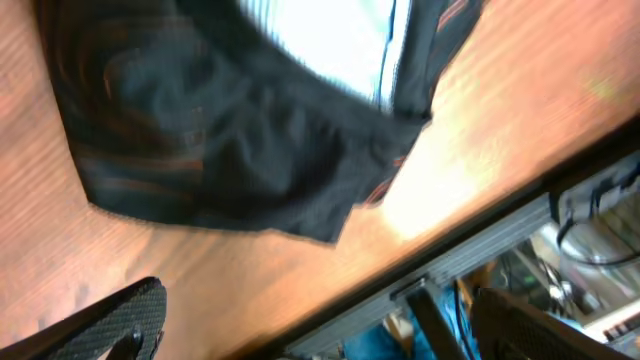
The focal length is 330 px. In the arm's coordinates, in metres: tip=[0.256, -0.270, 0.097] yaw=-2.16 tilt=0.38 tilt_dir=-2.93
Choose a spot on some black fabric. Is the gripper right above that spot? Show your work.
Black fabric: at (221, 143)
Where the gripper would land: (265, 119)
Offset right in the picture: about -0.024 m
Offset up in the picture: about -0.010 m
Picture right, in the arm's axes = (cos(yaw), sin(yaw)) = (cos(-2.16), sin(-2.16)) = (-0.556, -0.831)
Picture up, in the arm's axes = (-sin(yaw), cos(yaw)) = (0.831, -0.556)
Move = offset right * picture right + offset up * picture up = -0.024 * (-0.556, -0.831) + (-0.010) * (0.831, -0.556) = (0.005, 0.026) m
New position = tip + move = (0.256, -0.270) + (0.005, 0.026) = (0.261, -0.244) m
Distance to move = sqrt(0.005^2 + 0.026^2) = 0.026 m
Lined up (within 0.02 m)? 0.026 >= 0.02, so no
